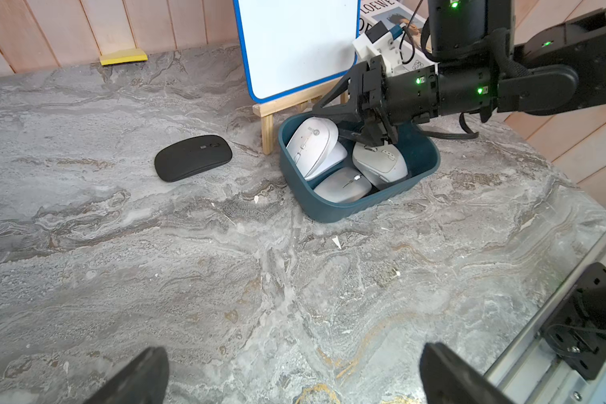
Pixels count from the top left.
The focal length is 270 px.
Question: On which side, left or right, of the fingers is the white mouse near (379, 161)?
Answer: Right, that's it.

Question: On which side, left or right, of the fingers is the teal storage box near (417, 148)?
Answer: Right, that's it.

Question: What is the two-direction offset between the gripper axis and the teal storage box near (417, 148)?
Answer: Go 20.3 centimeters right and 4.2 centimeters down.

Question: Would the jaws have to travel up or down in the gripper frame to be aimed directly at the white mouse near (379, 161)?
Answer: Go down.

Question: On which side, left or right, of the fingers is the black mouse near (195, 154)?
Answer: Left, that's it.

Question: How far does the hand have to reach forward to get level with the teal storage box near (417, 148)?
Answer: I'd say 37.0 centimeters.

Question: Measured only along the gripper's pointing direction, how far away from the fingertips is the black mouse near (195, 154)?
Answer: Something like 31.4 centimeters.

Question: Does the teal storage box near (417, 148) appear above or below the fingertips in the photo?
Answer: In the photo, the teal storage box near (417, 148) is above the fingertips.

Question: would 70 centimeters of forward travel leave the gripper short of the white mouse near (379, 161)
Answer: no

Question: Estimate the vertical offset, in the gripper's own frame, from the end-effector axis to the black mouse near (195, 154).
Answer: Go 3.3 centimeters down.

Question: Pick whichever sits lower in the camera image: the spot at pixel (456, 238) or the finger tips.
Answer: In the camera image, the finger tips appear lower than the spot at pixel (456, 238).

